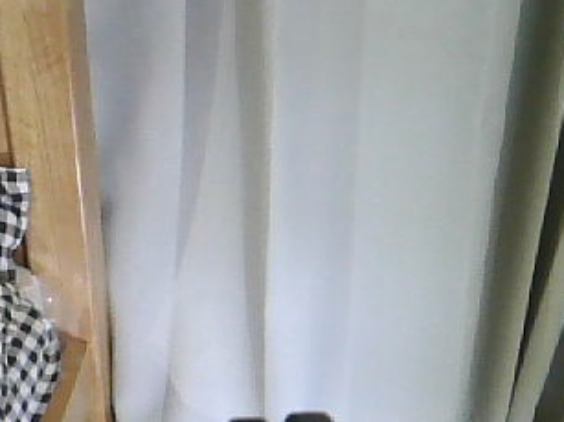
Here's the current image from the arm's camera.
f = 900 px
**Pixel x=344, y=239 is how far from the camera?**
0.96 meters

**Along the viewing direction, how far away is pixel x=340, y=331?**
1.00 meters

**I'd like to know the distance between pixel x=203, y=248 and pixel x=344, y=239.**
0.15 meters

**Tell me the distance from the camera to pixel x=293, y=226.**
0.92 meters

**Looking at this photo, is pixel x=168, y=283 farther from the camera than pixel x=81, y=17? True or false?**
true

**distance camera pixel x=342, y=173**
0.93 meters

